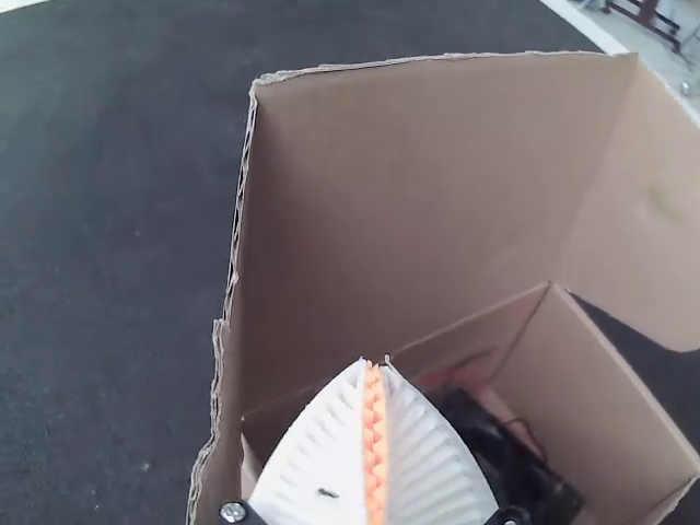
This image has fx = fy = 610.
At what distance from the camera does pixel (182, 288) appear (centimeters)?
34.3 centimeters.
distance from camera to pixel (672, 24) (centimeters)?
350.5 centimeters.
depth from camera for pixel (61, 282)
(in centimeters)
32.2 centimeters.
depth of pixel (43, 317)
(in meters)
0.303 meters.
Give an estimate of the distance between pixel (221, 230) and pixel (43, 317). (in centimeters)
13.4 centimeters.
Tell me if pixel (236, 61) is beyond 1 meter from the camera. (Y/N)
N.
